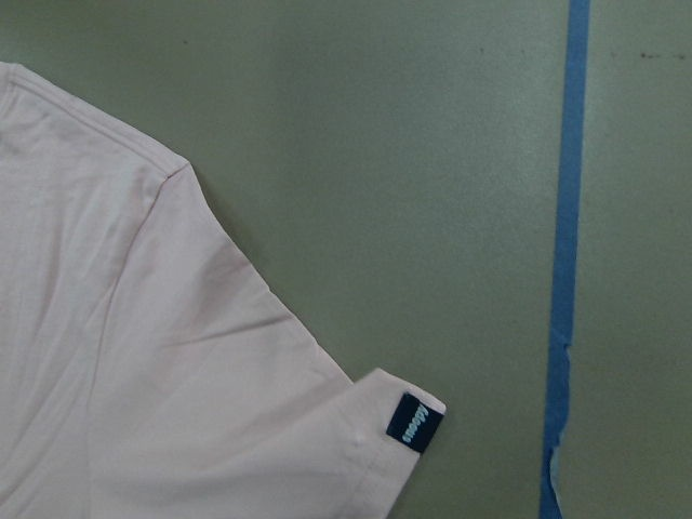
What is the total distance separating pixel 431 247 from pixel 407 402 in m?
0.074

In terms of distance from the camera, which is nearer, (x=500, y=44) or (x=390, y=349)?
(x=390, y=349)

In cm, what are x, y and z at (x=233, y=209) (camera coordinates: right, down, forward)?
(-6.0, -2.6, 26.3)

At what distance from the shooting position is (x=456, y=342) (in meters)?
0.232

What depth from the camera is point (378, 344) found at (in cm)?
23.7

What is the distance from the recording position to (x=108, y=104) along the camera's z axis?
11.38 inches

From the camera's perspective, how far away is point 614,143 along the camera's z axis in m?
0.243

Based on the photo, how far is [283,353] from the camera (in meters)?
0.242

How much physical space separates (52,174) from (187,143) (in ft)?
0.264

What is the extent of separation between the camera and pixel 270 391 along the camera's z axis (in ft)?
0.782

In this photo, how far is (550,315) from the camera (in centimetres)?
22.9

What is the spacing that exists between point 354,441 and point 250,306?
3.21 inches

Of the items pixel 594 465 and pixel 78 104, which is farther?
pixel 78 104

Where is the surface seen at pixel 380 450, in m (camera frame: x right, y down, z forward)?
(0.015, 0.087, 0.225)

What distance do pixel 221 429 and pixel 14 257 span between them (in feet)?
0.499

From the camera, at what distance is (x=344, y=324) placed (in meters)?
0.241

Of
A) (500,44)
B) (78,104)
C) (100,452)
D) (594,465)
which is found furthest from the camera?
(78,104)

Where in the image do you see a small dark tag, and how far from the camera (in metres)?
(416, 423), 0.225 metres
